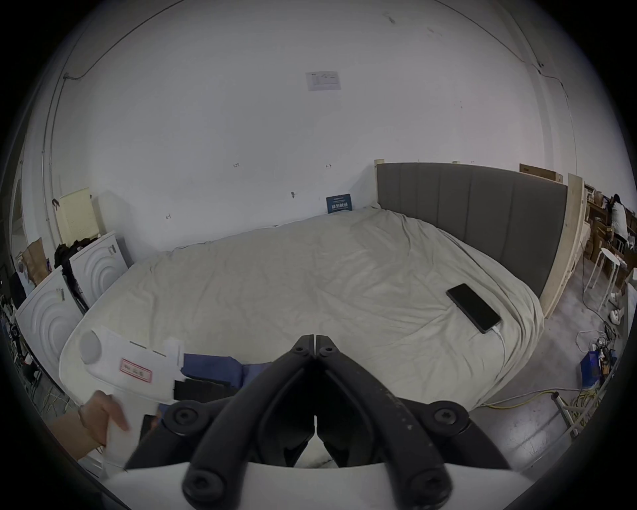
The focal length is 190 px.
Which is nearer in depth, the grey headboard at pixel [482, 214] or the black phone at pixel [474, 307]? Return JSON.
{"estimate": "black phone"}

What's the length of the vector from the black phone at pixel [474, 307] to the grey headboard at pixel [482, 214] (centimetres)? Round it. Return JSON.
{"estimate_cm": 28}

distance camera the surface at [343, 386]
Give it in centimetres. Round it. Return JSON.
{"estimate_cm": 6}

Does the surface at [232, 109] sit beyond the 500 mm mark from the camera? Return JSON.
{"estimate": true}

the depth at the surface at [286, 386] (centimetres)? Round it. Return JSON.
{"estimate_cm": 6}

